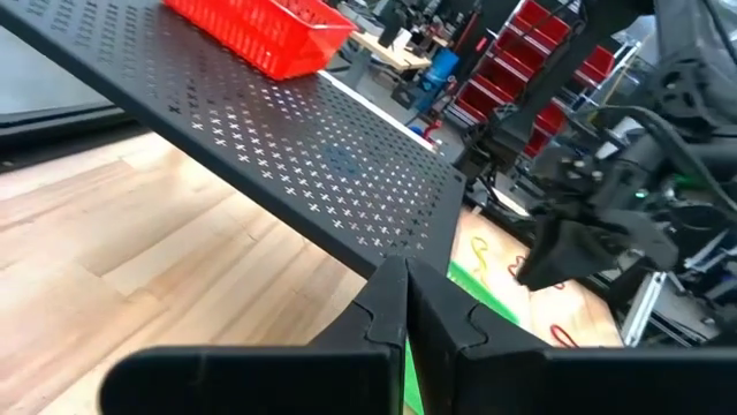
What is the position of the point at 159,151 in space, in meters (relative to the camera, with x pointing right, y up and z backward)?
(-0.220, 0.062, -0.384)

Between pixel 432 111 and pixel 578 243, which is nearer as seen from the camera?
pixel 578 243

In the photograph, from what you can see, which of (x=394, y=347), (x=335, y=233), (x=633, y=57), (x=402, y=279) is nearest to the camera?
(x=394, y=347)

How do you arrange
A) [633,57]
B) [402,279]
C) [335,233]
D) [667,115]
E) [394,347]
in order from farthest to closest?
1. [633,57]
2. [667,115]
3. [335,233]
4. [402,279]
5. [394,347]

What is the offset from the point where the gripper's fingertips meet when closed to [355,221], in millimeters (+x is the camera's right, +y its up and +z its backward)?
(-20, 13, -108)

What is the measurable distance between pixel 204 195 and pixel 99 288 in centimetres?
13.8

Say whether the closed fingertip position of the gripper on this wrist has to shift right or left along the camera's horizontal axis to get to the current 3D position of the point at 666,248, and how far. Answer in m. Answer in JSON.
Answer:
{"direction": "right", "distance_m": 0.220}

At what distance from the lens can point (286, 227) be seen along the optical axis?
15.62 inches

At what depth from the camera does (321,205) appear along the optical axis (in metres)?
0.21

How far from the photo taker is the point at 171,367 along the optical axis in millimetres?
34

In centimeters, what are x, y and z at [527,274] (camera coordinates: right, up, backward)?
(16.0, -6.5, -38.1)

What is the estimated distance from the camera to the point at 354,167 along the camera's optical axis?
27.1cm

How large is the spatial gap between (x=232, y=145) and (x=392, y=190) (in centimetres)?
11.6

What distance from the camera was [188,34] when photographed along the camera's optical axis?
29.5 centimetres

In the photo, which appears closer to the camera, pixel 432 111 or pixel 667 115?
pixel 667 115

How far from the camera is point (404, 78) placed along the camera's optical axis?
202.7 cm

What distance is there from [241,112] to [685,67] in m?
0.41

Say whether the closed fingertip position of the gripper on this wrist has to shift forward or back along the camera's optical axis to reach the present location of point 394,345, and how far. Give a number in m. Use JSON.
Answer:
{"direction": "back", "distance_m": 0.050}

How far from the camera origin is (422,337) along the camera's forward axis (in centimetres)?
8.1

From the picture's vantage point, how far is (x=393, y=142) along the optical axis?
1.154ft

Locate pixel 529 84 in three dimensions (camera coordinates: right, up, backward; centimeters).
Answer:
(25.6, 20.5, -60.2)

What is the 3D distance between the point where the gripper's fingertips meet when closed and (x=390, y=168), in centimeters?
20.0

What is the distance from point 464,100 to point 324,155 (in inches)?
154.76

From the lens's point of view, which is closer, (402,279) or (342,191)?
(402,279)

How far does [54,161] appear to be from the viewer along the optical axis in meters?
0.31

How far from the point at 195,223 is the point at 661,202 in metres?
0.43

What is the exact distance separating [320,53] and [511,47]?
3.96 meters
